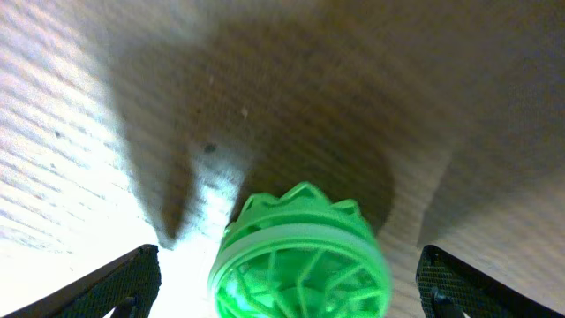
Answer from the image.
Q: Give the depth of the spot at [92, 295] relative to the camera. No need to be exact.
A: 7 cm
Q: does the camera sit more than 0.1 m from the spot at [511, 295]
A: No
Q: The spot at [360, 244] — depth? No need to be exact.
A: 7 cm
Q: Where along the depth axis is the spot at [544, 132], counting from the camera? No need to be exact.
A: 8 cm
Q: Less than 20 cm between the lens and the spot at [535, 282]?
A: Yes
